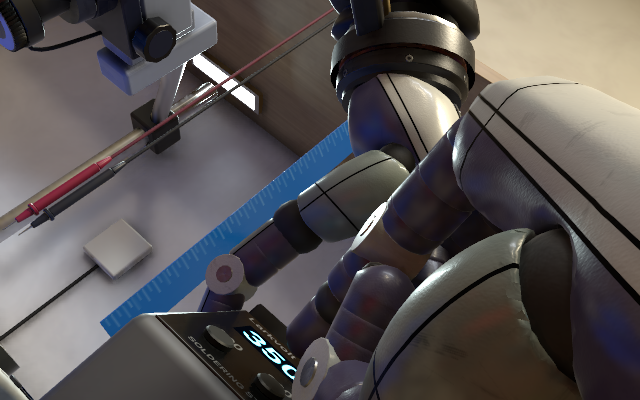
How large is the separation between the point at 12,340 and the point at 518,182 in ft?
2.706

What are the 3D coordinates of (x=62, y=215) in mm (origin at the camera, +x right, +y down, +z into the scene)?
(-380, 23, 886)

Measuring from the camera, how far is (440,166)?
0.443 ft

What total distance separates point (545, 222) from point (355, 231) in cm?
14.8

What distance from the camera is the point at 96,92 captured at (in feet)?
3.365

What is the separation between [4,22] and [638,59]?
1.222 meters

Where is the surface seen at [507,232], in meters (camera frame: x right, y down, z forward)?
(0.028, 0.005, 0.088)

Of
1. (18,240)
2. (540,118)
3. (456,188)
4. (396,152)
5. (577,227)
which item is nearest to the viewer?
(577,227)

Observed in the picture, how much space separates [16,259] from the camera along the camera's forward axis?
0.839 meters

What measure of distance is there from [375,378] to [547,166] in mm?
42

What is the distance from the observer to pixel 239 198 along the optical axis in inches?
36.88

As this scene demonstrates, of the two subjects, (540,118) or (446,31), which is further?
(446,31)

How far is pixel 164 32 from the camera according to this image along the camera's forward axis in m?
0.565

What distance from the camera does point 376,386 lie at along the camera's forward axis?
3.68 inches

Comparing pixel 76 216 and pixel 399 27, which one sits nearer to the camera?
pixel 399 27

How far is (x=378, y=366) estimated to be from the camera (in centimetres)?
9.4

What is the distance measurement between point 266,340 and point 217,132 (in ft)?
2.704

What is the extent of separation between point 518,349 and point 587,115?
0.040 metres

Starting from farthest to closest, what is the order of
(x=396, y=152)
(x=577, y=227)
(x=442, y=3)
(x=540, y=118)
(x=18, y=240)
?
1. (x=18, y=240)
2. (x=442, y=3)
3. (x=396, y=152)
4. (x=540, y=118)
5. (x=577, y=227)

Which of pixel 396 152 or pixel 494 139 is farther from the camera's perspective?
pixel 396 152

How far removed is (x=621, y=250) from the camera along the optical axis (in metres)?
0.068

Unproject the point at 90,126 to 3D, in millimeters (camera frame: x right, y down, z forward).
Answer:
(-376, -120, 984)

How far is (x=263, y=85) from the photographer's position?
37.01 inches
